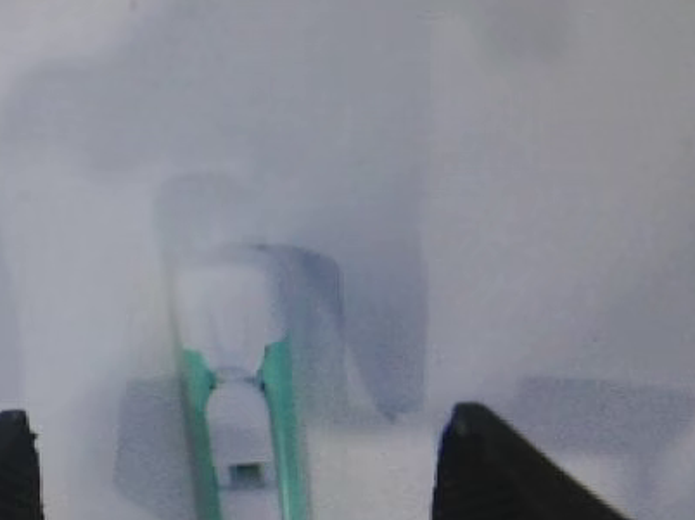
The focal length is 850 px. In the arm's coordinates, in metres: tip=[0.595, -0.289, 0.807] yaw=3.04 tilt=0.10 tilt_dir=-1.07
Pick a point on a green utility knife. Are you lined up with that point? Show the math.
Green utility knife: pixel (246, 475)
Going straight down, the gripper lands at: (231, 431)
Error right in the picture ≈ 0.002 m
Error up in the picture ≈ -0.009 m
Picture right, in the arm's axes = (cos(yaw), sin(yaw)) = (cos(3.04), sin(3.04)) = (-0.995, 0.101)
Picture up, in the arm's axes = (-sin(yaw), cos(yaw)) = (-0.101, -0.995)
Move = error right · picture right + error up · picture up = 0.002 · (-0.995, 0.101) + (-0.009) · (-0.101, -0.995) = (-0.001, 0.009) m
Goal = tip + move = (0.595, -0.289) + (-0.001, 0.009) = (0.594, -0.280) m
Distance to move = √((-0.001)² + 0.009²) = 0.009 m
Lined up (within 0.02 m)? 0.009 < 0.02, so yes
